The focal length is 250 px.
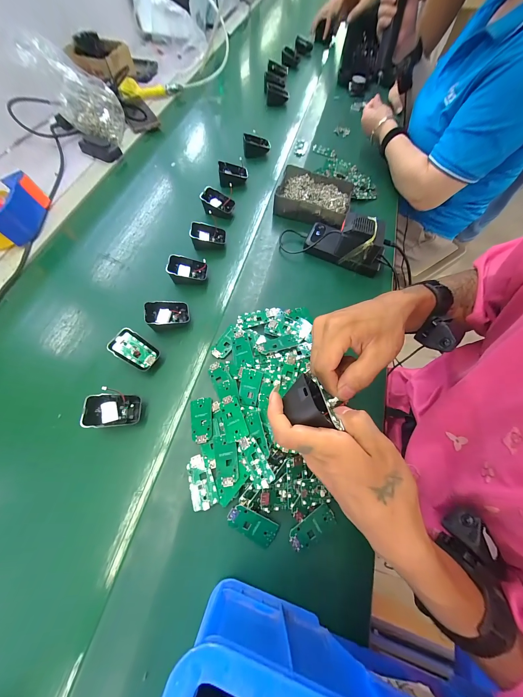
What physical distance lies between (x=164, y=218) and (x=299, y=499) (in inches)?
23.49

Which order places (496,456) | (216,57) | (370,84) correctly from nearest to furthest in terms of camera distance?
(496,456) < (370,84) < (216,57)

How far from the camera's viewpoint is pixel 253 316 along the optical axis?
43.8 cm

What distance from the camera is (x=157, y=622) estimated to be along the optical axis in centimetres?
27.9

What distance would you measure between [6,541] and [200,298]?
1.480 ft

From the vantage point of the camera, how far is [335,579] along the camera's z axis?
0.299 metres

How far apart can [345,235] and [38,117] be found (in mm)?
889

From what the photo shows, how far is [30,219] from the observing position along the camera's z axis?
51.6 centimetres

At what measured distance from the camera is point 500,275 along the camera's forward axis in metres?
0.266

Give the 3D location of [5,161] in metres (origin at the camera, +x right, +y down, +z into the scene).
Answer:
(-0.669, -0.489, 0.671)

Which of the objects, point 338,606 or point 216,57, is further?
point 216,57

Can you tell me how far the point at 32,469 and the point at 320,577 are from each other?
458mm

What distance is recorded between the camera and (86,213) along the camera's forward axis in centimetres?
60.3

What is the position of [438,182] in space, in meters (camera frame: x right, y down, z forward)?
(0.400, -0.375, 0.553)

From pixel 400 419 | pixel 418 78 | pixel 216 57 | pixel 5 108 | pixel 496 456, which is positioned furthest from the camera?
pixel 216 57

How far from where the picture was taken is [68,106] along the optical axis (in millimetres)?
654

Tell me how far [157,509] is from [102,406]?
0.518 ft

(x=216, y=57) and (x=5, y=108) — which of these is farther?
(x=216, y=57)

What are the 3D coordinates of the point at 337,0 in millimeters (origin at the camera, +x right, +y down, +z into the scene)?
(275, -1247, 890)

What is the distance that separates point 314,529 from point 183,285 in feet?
1.457

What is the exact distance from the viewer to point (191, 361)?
416 millimetres

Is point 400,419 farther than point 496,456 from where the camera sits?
Yes

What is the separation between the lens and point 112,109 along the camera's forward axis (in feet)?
2.218
